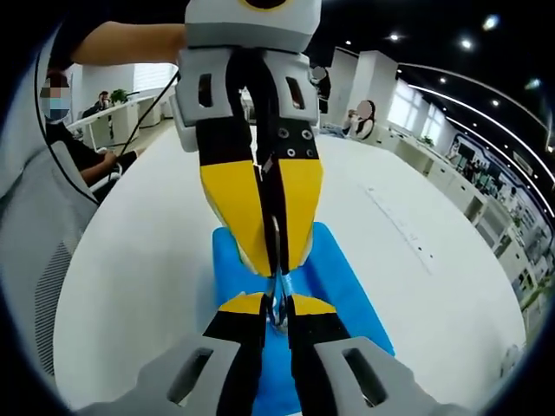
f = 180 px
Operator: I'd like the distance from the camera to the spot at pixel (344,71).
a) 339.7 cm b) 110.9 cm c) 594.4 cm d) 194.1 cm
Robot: a
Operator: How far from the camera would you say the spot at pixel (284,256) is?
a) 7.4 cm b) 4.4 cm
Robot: a
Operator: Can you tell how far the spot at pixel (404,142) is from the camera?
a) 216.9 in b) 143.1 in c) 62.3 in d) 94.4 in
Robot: d
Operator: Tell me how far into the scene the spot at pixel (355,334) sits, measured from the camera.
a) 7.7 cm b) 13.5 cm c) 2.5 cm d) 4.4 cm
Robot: b
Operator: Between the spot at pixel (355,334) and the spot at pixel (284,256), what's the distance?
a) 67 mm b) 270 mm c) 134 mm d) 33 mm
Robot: c
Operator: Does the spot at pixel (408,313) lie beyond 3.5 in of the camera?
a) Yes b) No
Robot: a
